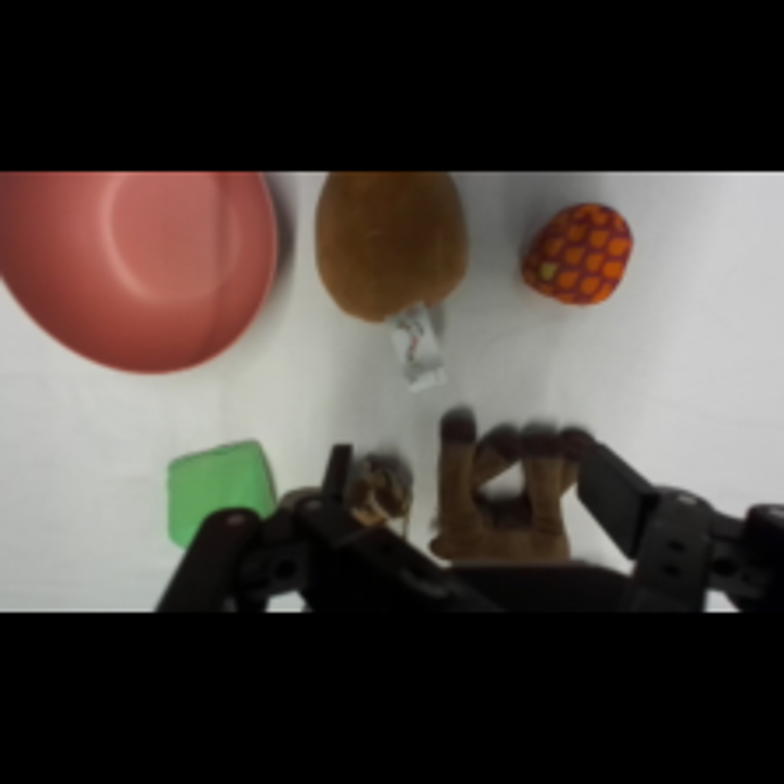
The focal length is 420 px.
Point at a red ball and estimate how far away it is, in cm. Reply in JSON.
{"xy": [579, 253], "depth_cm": 26.5}
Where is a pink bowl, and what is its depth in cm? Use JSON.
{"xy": [141, 264], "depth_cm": 31.2}
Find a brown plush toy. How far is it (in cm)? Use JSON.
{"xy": [502, 544], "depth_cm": 34.2}
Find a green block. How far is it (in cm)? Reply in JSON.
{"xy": [218, 491], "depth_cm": 34.6}
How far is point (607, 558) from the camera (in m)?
0.400
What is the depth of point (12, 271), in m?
0.264
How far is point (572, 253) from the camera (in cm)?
26.6
